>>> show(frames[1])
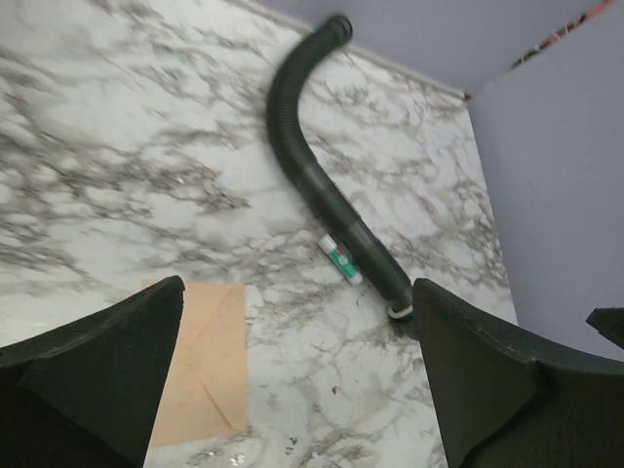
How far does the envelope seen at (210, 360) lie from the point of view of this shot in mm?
412 mm
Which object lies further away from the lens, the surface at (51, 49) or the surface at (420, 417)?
the surface at (420, 417)
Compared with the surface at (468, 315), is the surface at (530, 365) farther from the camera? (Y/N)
N
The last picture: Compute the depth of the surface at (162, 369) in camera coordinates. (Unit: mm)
127 mm
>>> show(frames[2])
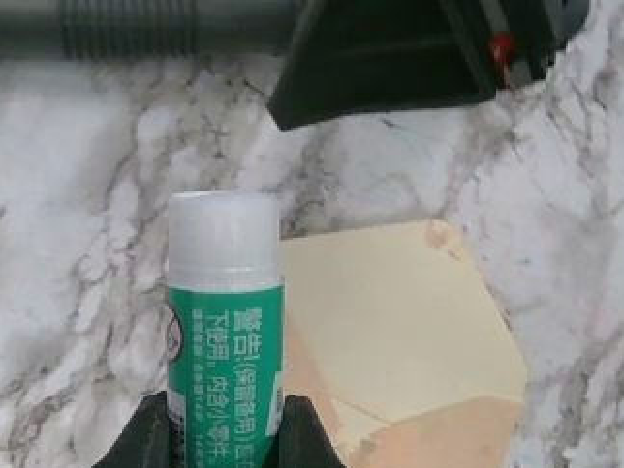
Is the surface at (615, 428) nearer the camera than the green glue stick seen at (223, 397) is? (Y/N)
N
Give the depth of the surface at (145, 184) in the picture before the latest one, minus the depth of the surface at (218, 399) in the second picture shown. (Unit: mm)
313 mm
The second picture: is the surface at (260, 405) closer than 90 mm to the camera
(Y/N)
N
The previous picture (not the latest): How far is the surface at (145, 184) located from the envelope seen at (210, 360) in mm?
209 mm
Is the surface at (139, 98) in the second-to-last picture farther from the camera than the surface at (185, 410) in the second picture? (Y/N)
Y
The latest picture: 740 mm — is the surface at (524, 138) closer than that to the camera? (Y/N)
Y
